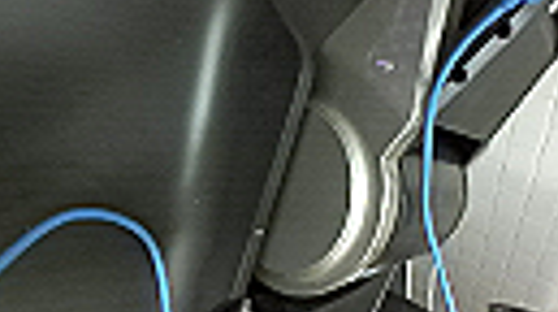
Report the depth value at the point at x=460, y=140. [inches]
11 in
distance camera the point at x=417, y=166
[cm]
22 cm
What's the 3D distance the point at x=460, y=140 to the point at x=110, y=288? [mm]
256 mm
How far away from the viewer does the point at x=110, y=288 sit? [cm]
20 cm
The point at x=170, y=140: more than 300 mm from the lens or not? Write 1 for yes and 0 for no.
0
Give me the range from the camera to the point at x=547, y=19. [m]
0.21 m
